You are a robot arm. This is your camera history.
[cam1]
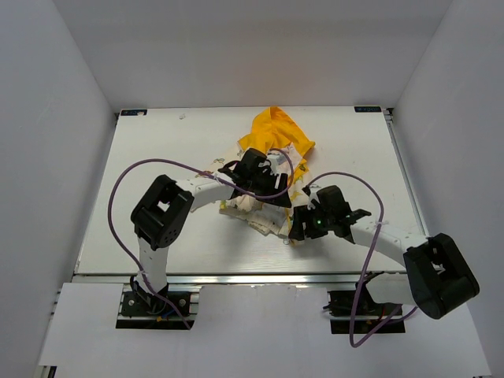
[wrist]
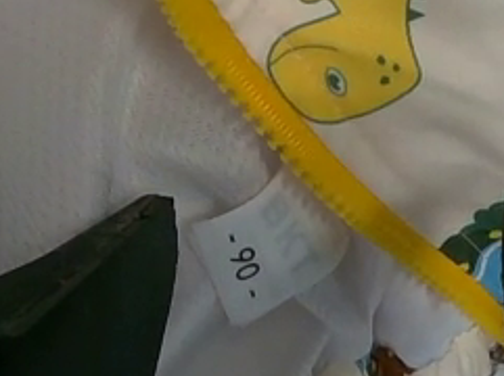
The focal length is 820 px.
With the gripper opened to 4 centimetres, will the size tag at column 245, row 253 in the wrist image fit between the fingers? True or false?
True.
